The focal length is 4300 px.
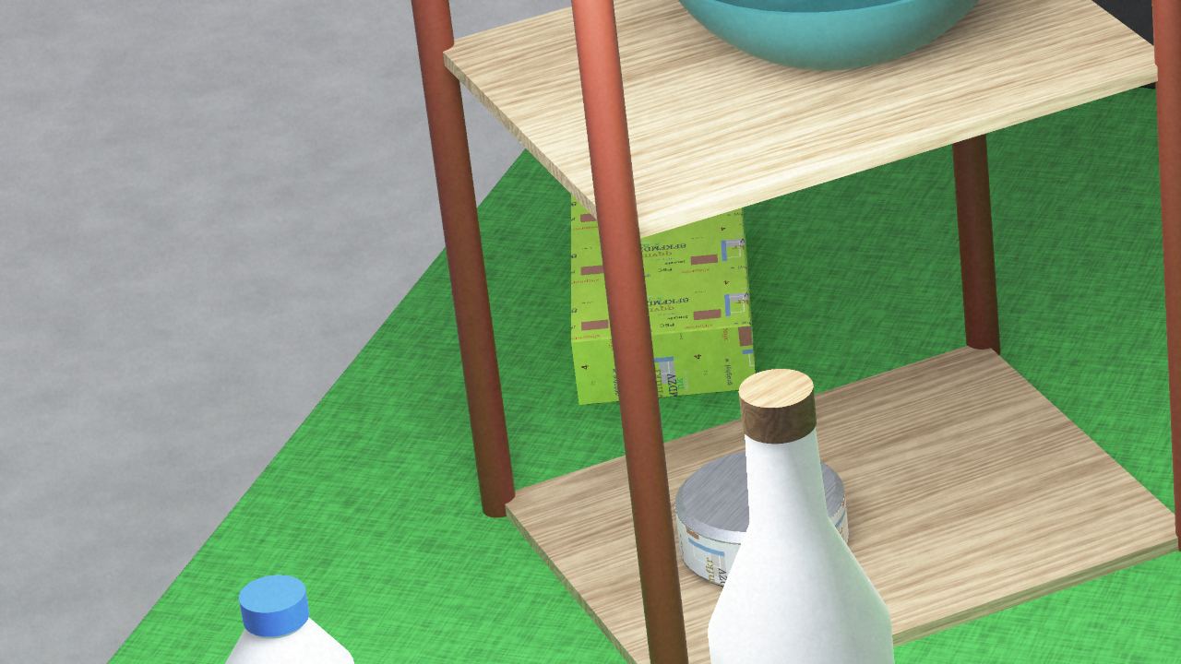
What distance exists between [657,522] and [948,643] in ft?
0.61

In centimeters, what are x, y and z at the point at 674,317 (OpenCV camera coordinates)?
(4.5, -0.8, 230.6)

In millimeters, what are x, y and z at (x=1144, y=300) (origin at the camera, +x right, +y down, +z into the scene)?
(303, -17, 2350)

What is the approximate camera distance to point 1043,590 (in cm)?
211.1

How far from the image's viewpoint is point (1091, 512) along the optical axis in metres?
2.16

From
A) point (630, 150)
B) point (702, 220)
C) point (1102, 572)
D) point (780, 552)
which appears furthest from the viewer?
point (702, 220)

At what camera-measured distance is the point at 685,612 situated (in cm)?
212.0

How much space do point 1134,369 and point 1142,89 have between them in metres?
0.32

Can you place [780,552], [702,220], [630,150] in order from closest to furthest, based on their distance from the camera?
1. [780,552]
2. [630,150]
3. [702,220]

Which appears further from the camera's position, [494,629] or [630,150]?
[494,629]

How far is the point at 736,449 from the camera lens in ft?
7.37

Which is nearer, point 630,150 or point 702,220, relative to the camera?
point 630,150

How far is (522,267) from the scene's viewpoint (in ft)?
8.05

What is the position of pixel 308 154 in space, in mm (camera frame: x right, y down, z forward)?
(-265, -167, 4042)

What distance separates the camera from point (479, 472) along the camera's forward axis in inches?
87.34

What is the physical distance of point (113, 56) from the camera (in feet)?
14.01

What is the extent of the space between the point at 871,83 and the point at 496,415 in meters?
0.30

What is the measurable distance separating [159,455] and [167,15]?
2.810 ft

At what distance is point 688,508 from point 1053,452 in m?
0.20

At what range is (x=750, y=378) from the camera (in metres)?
1.73

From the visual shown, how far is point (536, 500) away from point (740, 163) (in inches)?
12.77

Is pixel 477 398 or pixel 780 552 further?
pixel 477 398

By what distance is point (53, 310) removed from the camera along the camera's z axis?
3.83 m
